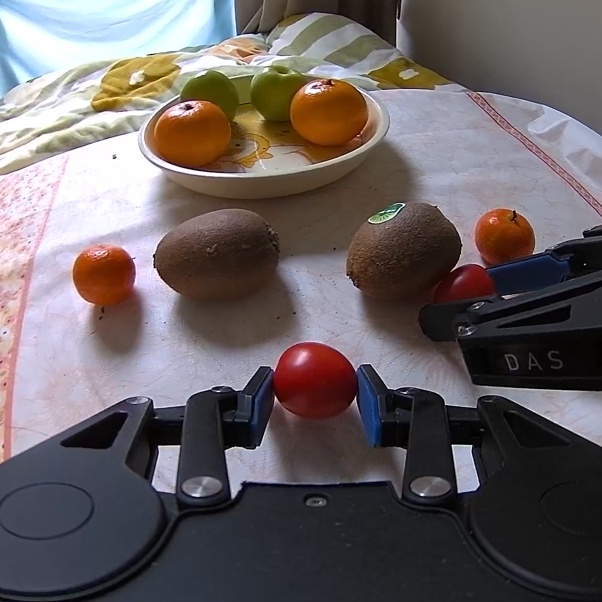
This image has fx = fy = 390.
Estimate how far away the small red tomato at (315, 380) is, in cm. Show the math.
Physical size ≈ 2.9 cm
Edge pixels: (315, 342), (315, 418)
Size in pixels = 418 − 342 = 76 px
Distance from the camera = focal length × physical size ÷ size in pixels = 390 × 2.9 ÷ 76 = 14.9 cm
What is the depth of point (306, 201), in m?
0.262
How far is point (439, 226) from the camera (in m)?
0.192
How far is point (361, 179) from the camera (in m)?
0.282
